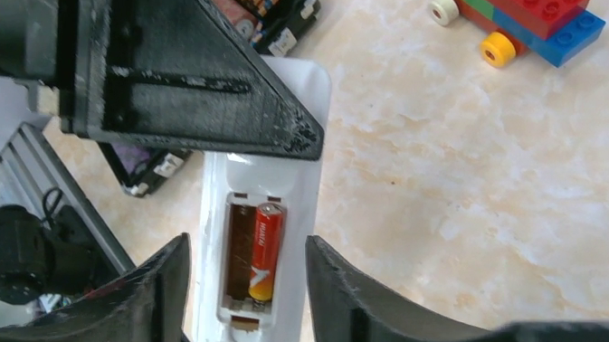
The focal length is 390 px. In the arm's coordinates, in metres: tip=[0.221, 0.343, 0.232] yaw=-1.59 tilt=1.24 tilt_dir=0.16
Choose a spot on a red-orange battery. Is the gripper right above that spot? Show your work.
Red-orange battery: pixel (267, 251)
Where the gripper would land: (257, 247)
Offset right in the image ≈ 0.003 m
Offset up in the image ≈ -0.001 m
Image right, in the arm's axes = (cos(yaw), sin(yaw)) = (cos(-1.59), sin(-1.59)) = (-0.019, -1.000)
Image up, in the arm's axes = (-sin(yaw), cos(yaw)) = (1.000, -0.019)
Move = offset right × image right + offset up × image up = 0.003 × (-0.019, -1.000) + (-0.001) × (1.000, -0.019) = (-0.001, -0.003) m
Goal = tip + move = (0.221, 0.343) + (-0.001, -0.003) = (0.220, 0.340) m
Distance to move = √((-0.001)² + (-0.003)²) = 0.003 m
Lined up (within 0.02 m)? 0.003 < 0.02, so yes
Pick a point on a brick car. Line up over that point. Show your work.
Brick car: pixel (521, 11)
Where the gripper would land: (257, 247)
Offset right in the image ≈ 0.140 m
Offset up in the image ≈ 0.181 m
Image right, in the arm's axes = (cos(yaw), sin(yaw)) = (cos(-1.59), sin(-1.59)) = (-0.019, -1.000)
Image up, in the arm's axes = (-sin(yaw), cos(yaw)) = (1.000, -0.019)
Move = offset right × image right + offset up × image up = 0.140 × (-0.019, -1.000) + 0.181 × (1.000, -0.019) = (0.178, -0.143) m
Goal = tip + move = (0.221, 0.343) + (0.178, -0.143) = (0.399, 0.200) m
Distance to move = √(0.178² + (-0.143)²) = 0.228 m
Already lined up (within 0.02 m)? 0.228 ≥ 0.02, so no
